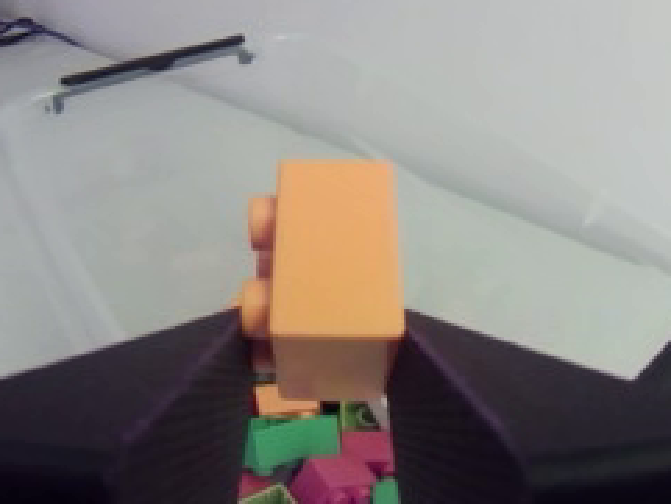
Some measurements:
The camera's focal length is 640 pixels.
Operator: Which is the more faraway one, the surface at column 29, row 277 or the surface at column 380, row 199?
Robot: surface at column 29, row 277
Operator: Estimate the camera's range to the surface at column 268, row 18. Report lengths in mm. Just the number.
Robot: 589
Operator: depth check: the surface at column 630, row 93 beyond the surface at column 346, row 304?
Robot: yes
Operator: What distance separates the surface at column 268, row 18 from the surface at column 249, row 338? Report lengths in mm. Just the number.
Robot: 552
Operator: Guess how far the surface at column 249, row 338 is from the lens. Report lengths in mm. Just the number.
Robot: 96
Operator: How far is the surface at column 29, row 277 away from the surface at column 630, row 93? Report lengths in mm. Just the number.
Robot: 470
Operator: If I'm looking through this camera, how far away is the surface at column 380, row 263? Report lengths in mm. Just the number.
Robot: 94
